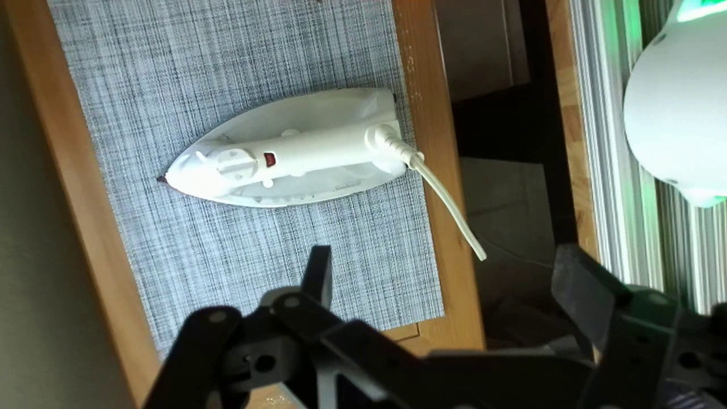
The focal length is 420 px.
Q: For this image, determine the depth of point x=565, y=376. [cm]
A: 8.9 cm
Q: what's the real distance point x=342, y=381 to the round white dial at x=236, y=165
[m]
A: 0.262 m
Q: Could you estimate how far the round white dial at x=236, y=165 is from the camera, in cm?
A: 32.9 cm
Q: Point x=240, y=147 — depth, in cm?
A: 34.2 cm
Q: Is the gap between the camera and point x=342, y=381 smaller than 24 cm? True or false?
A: true
